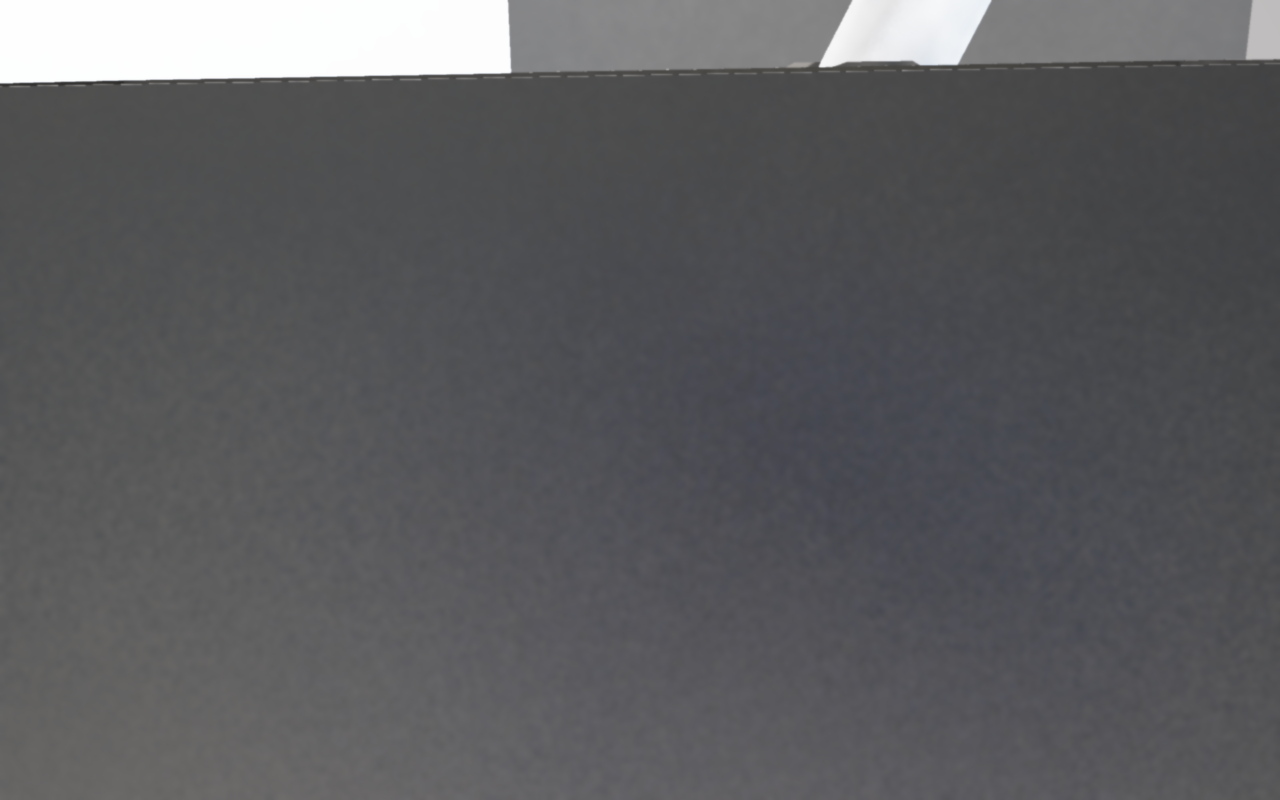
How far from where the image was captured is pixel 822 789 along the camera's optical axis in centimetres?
15.9

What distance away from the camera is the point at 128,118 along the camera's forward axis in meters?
0.14

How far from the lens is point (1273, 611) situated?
14.7 cm

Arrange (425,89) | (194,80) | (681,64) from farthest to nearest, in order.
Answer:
(681,64)
(194,80)
(425,89)

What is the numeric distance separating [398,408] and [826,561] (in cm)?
5.7

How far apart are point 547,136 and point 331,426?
0.05 m

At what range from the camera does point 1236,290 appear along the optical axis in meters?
0.14

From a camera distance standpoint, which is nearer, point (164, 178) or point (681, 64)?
point (164, 178)

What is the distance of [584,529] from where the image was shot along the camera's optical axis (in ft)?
0.50

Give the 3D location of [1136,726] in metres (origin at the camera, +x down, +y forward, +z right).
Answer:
(0.042, 0.153, 0.063)

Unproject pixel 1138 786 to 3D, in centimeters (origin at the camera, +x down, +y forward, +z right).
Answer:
(5.0, 15.5, 6.4)

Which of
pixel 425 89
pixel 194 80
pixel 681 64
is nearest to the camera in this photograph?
pixel 425 89

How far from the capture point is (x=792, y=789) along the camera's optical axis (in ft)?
0.53

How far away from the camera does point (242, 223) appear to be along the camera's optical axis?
0.15 m

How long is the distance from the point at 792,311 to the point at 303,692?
0.275 feet

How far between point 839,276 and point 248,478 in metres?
0.08

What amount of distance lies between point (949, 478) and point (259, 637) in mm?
93

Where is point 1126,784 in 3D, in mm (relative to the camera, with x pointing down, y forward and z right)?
(50, 155, 63)

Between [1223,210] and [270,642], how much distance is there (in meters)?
0.13

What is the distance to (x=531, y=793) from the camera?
0.16m

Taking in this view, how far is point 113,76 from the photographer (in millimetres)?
2167
